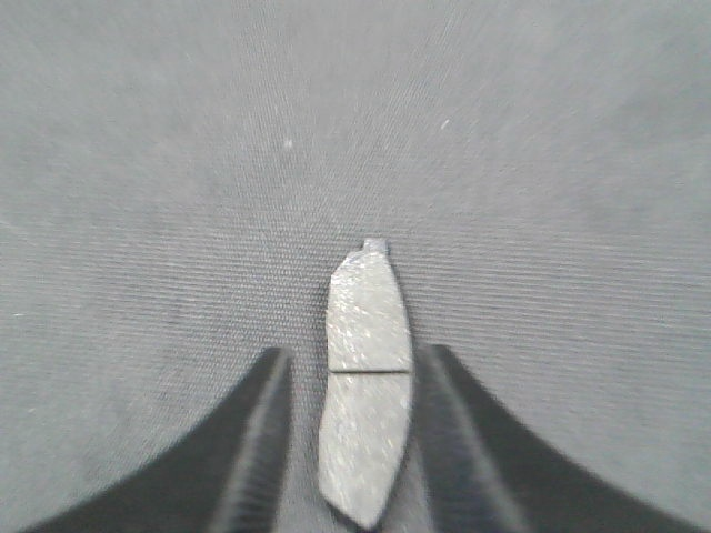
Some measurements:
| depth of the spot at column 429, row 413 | 10cm |
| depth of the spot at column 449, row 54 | 27cm |
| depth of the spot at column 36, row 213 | 27cm |
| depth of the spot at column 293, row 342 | 24cm |
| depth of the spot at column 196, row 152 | 27cm |
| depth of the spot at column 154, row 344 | 24cm |
